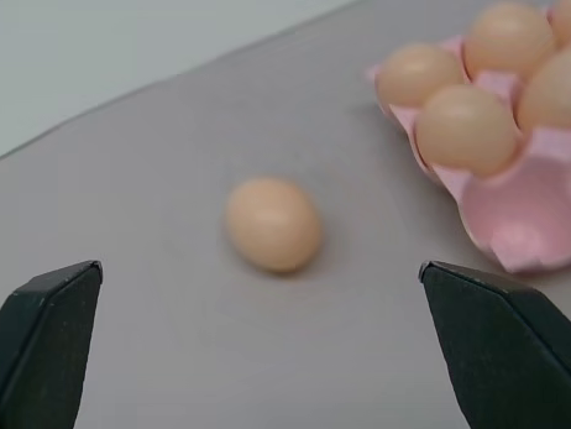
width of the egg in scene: 4.2cm.
